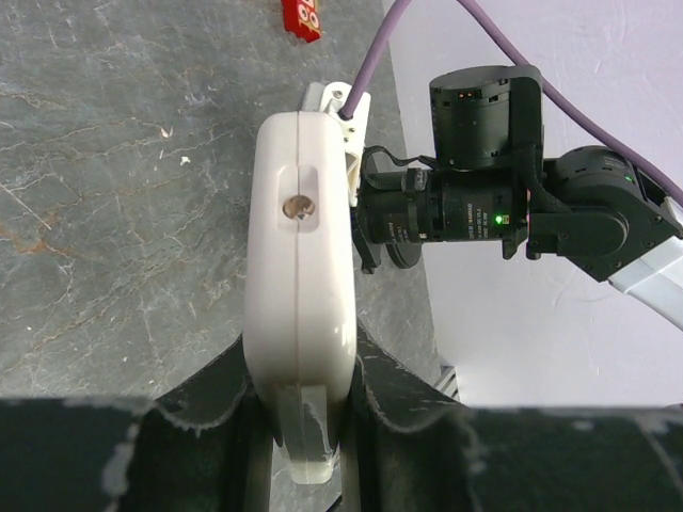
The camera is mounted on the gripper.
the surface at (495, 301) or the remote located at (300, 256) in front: the remote located at (300, 256)
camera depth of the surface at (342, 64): 24.0 inches
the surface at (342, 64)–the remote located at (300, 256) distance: 23.5 inches
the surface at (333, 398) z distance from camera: 3.0 inches
